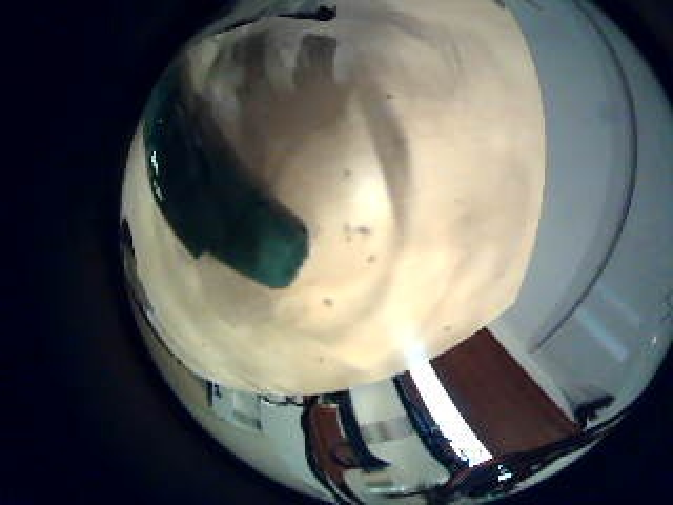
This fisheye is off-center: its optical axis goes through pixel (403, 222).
the spot at (377, 179) depth (inches): 3.0
the spot at (472, 205) → the spot at (461, 135) length (inches): 1.9
the spot at (400, 266) depth estimate (inches): 4.1
camera depth of the spot at (499, 131) (inches): 3.7
distance the spot at (377, 179) to the spot at (499, 131) (inches): 3.7
real distance the spot at (400, 266) to the spot at (343, 333) (inches): 3.2
the spot at (455, 131) distance from viewpoint (inches): 3.2
the spot at (472, 205) camera depth (inches): 4.2
